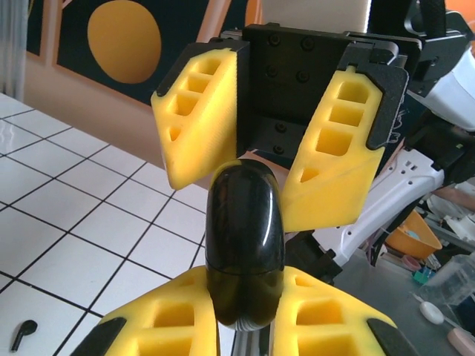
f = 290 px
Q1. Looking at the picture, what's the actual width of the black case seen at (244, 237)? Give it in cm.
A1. Something like 1.9 centimeters.

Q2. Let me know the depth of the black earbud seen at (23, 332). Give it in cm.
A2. Approximately 32.3 centimeters.

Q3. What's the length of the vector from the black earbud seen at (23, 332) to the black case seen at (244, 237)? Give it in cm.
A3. My estimate is 38.2 centimeters.

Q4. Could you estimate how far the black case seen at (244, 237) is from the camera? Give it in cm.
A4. I'd estimate 6.7 centimeters.

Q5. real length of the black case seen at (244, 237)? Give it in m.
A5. I'd say 0.042 meters.

